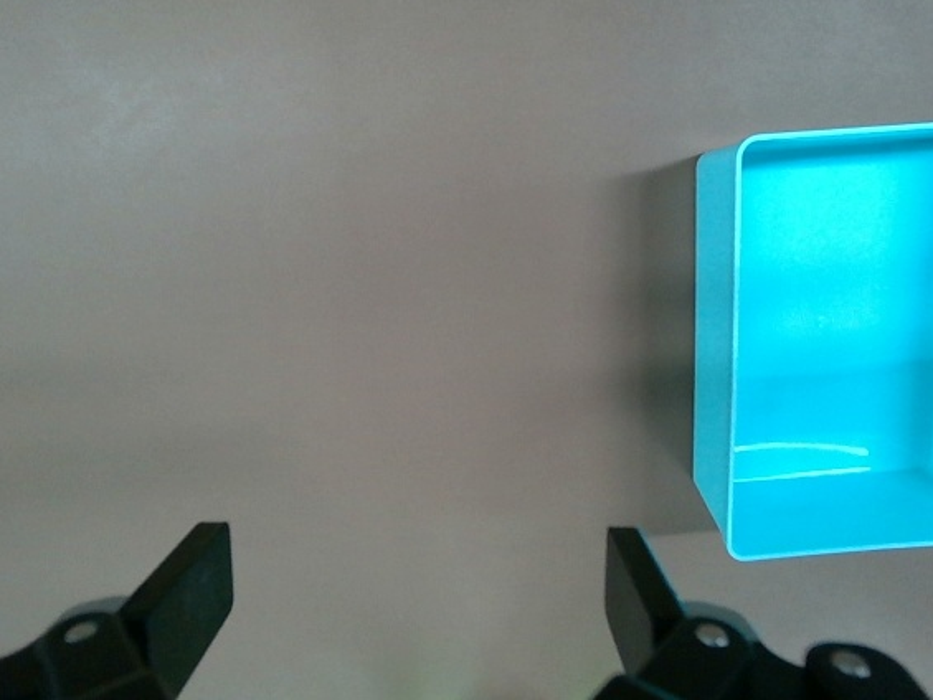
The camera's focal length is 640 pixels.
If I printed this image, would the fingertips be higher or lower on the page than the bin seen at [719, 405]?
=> lower
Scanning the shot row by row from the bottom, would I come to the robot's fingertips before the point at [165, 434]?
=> yes
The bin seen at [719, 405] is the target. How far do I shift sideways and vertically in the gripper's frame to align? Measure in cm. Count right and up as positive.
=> +20.9, -5.5
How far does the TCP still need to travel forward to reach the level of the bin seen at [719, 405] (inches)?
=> 12.7
